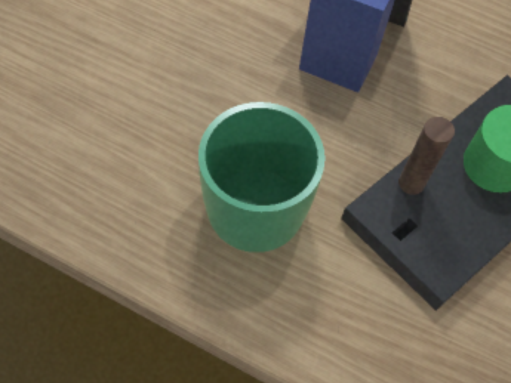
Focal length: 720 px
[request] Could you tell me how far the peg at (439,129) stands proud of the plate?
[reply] 2.8 inches
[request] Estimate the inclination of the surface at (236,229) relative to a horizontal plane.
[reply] 86°
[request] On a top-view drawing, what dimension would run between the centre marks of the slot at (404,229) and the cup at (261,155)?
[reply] 4.2 inches
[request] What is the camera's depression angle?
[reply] 62°
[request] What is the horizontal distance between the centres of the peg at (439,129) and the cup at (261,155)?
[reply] 4.4 inches
